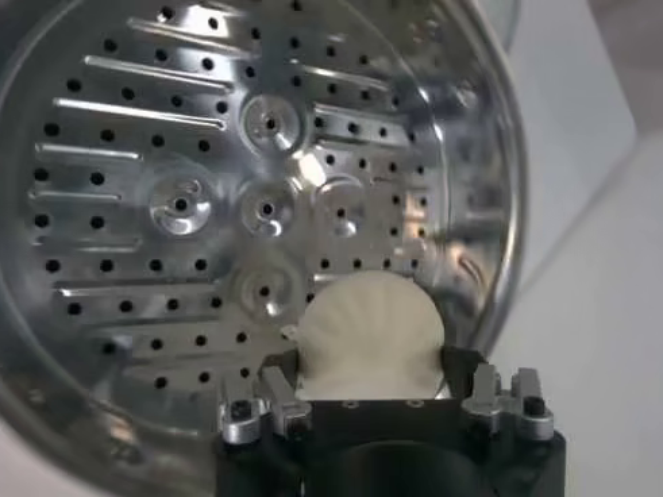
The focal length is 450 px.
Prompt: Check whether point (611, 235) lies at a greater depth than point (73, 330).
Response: Yes.

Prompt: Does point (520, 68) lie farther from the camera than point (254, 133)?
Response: Yes.

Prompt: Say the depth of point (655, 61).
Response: 864 mm.

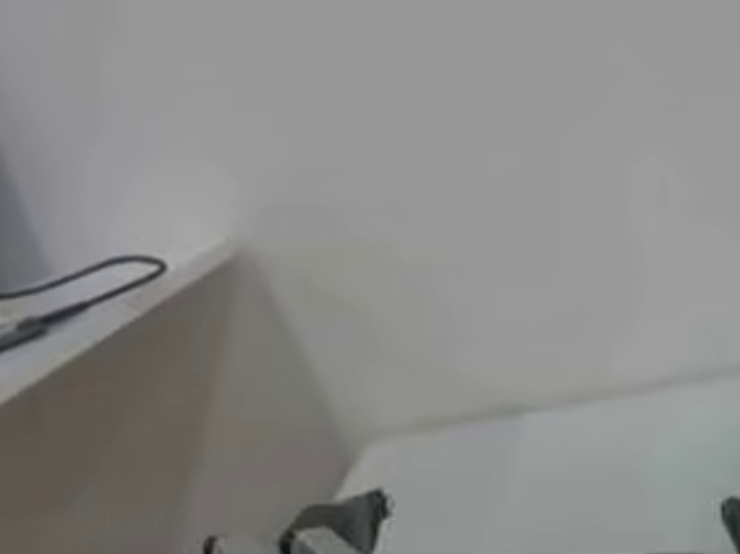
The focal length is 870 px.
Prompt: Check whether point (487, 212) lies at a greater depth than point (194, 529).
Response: No.

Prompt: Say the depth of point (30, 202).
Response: 857 mm.

